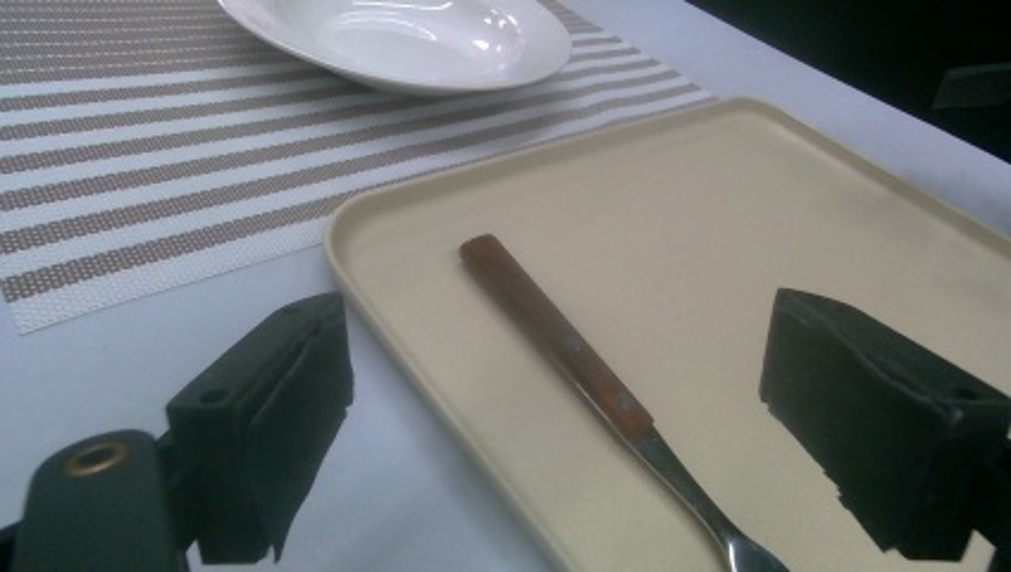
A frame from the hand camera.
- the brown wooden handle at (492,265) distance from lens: 205 mm.
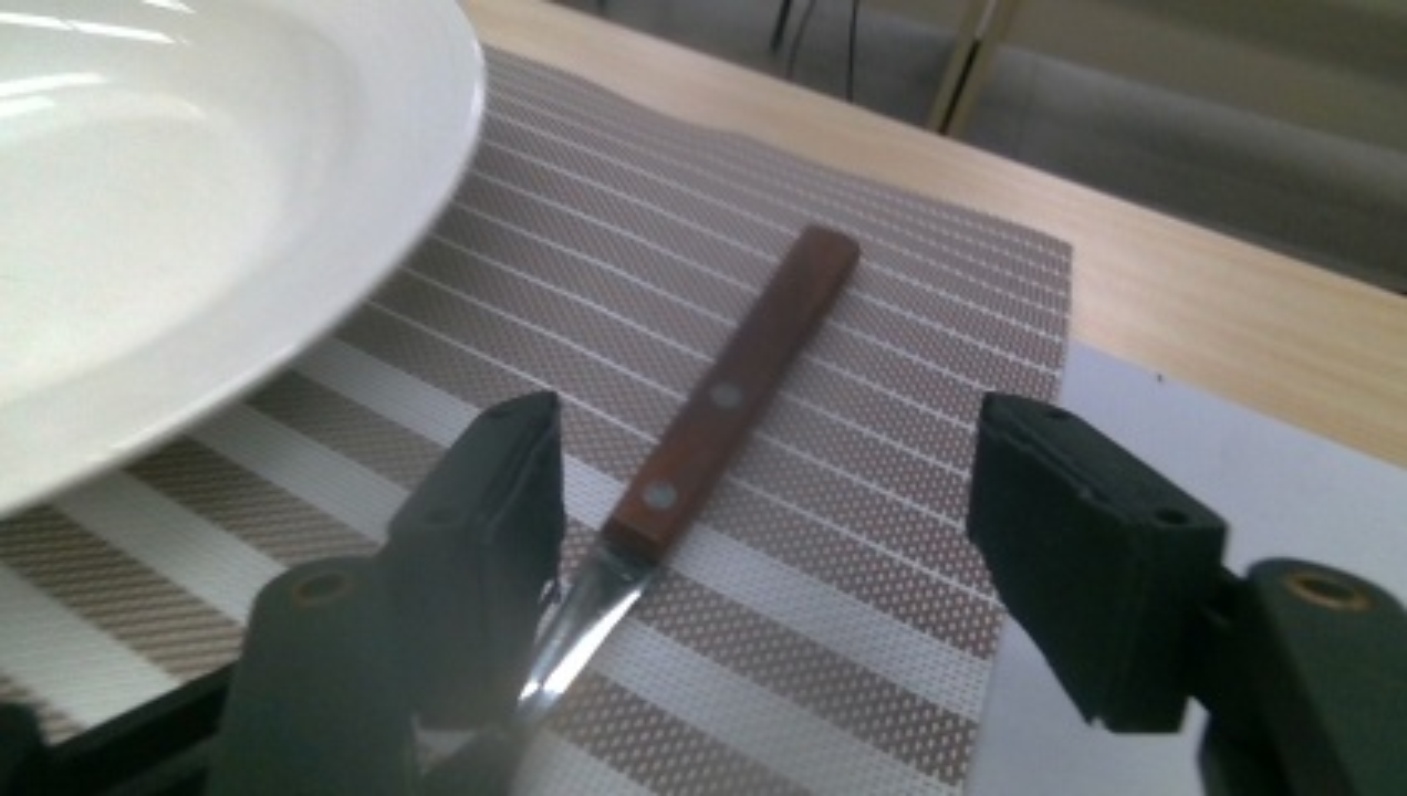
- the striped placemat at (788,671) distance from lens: 123 mm.
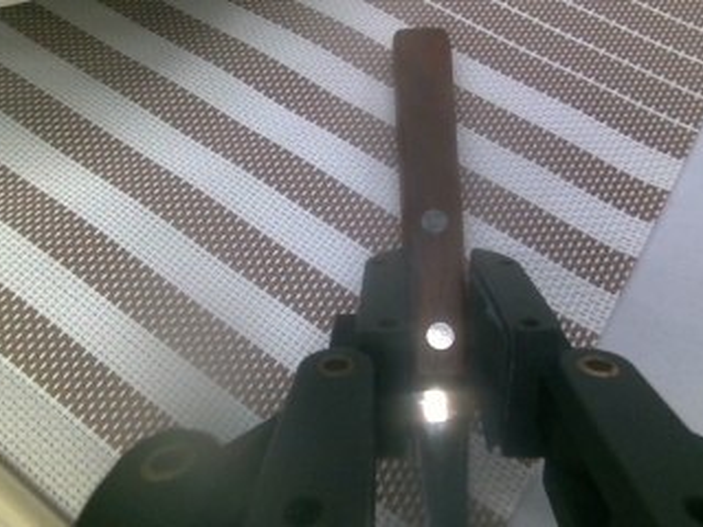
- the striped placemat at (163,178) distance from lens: 123 mm.
